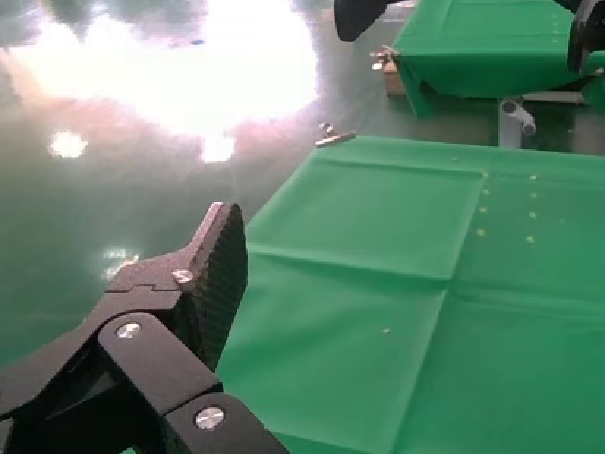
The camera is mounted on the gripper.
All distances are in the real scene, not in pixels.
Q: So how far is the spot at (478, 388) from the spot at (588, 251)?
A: 29.7 centimeters
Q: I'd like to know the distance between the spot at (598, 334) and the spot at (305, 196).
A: 48.1 centimeters
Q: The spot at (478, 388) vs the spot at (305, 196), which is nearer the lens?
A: The spot at (478, 388)
